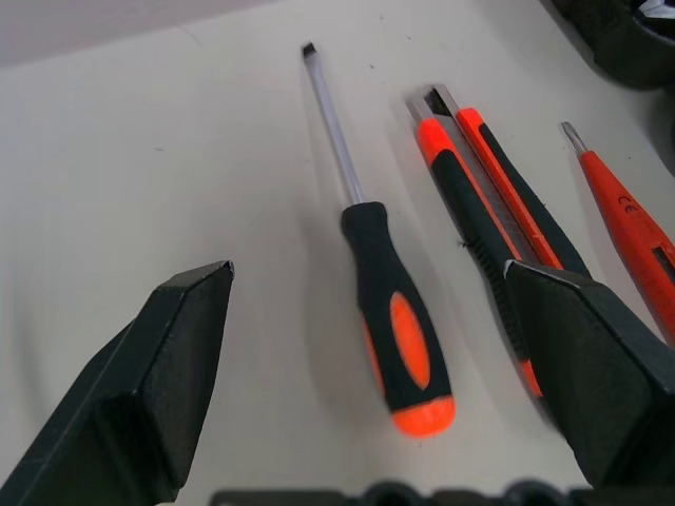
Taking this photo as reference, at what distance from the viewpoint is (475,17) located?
207mm

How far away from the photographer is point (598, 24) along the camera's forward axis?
0.204 meters

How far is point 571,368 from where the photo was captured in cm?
7.6

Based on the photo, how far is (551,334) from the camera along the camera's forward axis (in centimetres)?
8.3

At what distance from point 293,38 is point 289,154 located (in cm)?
6.3

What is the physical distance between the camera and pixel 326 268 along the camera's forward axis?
166 millimetres

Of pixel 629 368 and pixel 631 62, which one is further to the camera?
pixel 631 62

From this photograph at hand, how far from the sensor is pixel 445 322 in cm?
16.1

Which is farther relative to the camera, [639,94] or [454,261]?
[639,94]

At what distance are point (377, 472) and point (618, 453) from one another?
0.095m

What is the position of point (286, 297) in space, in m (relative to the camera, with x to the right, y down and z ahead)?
(-0.019, 0.017, 0.161)

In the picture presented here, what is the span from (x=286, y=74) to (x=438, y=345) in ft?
0.455

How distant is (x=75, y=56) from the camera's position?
0.193m

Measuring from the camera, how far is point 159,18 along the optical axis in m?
0.201

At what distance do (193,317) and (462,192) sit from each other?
128mm

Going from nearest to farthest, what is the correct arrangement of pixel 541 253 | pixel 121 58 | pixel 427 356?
pixel 427 356
pixel 541 253
pixel 121 58

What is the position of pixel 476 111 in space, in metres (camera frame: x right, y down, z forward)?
(0.063, -0.066, 0.189)

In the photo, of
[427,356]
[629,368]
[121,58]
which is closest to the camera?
[629,368]

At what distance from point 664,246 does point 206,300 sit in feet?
0.603

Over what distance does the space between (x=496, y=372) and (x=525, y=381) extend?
12mm

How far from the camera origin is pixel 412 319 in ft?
0.474

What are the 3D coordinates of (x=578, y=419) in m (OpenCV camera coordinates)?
(0.044, 0.030, 0.075)

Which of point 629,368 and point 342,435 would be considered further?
point 342,435
